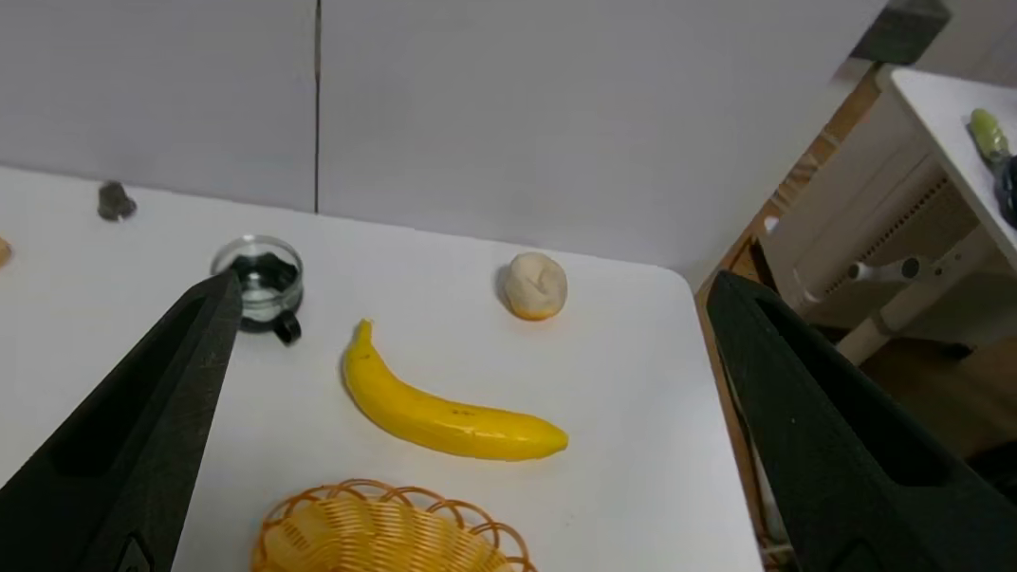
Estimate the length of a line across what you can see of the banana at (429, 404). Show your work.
Actual size ≈ 16.5 cm
Endpoints: (343, 355), (525, 459)
Size in pixels = sqrt((525 - 343)^2 + (459 - 355)^2) = 210 px
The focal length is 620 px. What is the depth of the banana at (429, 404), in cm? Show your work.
Depth = focal length * actual size / size in pixels = 620 * 16.5 / 210 = 48.7 cm
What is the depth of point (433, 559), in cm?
40.0
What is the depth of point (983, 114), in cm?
89.5
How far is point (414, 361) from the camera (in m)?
0.53
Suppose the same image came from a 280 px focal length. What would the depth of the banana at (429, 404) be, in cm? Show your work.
Depth = focal length * actual size / size in pixels = 280 * 16.5 / 210 = 22.0 cm
